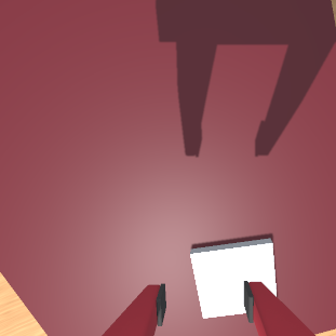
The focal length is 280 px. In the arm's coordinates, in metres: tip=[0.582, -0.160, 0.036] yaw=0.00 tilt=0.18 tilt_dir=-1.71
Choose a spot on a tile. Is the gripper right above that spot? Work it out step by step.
Tile: pixel (229, 275)
Where the gripper would land: (205, 220)
Offset right in the image ≈ 0.022 m
Offset up in the image ≈ -0.053 m
Image right, in the arm's axes = (cos(yaw), sin(yaw)) = (cos(0.00), sin(0.00)) = (1.000, 0.000)
Image up, in the arm's axes = (-sin(yaw), cos(yaw)) = (0.000, 1.000)
Move = offset right * image right + offset up * image up = 0.022 * (1.000, 0.000) + (-0.053) * (0.000, 1.000) = (0.022, -0.053) m
Target = tip + move = (0.582, -0.160) + (0.022, -0.053) = (0.604, -0.213) m
Length of the move = sqrt(0.022^2 + (-0.053)^2) = 0.057 m
Lined up (within 0.02 m)? 0.057 >= 0.02, so no
